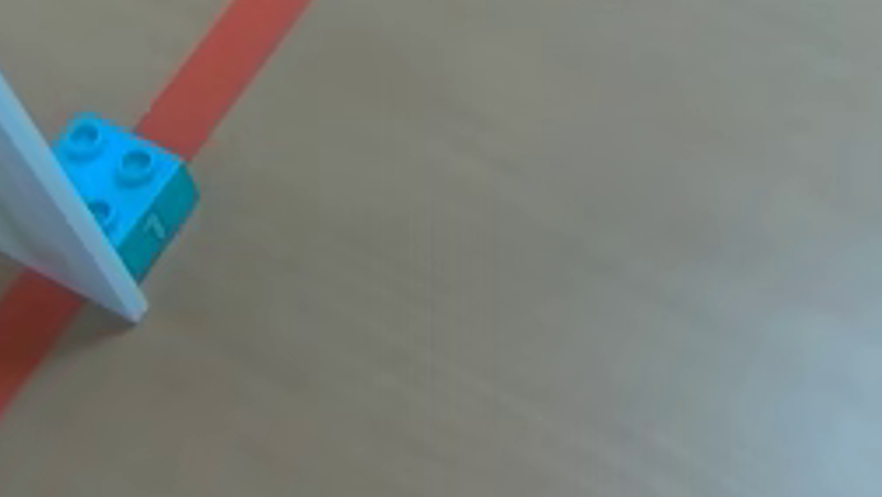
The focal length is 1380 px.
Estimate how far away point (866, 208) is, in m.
0.356
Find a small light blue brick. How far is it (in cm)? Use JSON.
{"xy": [127, 176], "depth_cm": 34.5}
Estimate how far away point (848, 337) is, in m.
0.339
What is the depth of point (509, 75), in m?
0.379
